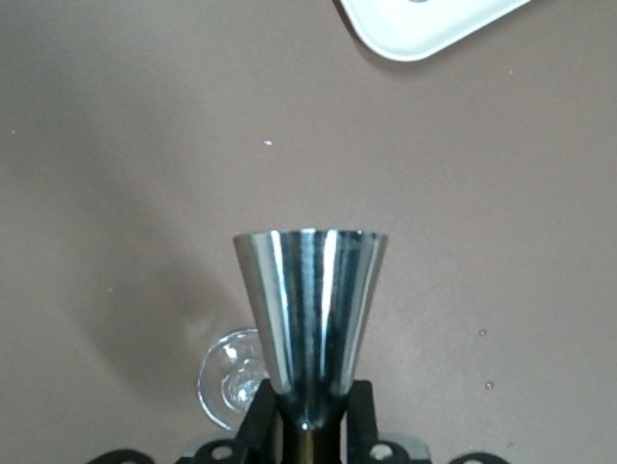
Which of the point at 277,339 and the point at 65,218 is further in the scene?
the point at 65,218

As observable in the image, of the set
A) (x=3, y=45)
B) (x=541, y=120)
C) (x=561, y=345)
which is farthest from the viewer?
(x=561, y=345)

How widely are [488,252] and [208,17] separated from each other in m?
0.228

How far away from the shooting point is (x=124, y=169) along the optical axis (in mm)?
319

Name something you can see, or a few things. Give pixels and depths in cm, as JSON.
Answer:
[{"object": "jigger", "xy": [312, 280], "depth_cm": 12.1}]

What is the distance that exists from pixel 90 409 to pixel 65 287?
0.252 feet

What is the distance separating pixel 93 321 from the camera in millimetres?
330

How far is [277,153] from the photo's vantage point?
33.0 centimetres

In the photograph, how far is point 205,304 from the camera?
0.338 m

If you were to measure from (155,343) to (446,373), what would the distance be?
0.191 metres

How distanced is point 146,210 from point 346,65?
146 millimetres

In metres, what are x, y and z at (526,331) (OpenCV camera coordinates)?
(0.153, 0.070, 0.372)

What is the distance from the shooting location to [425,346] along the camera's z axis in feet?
1.189

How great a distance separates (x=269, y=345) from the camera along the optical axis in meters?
0.129

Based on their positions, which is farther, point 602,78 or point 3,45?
point 602,78

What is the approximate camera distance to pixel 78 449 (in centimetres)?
34.0

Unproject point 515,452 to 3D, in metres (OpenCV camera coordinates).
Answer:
(0.150, 0.160, 0.386)

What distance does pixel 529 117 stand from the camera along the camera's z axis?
0.347 m
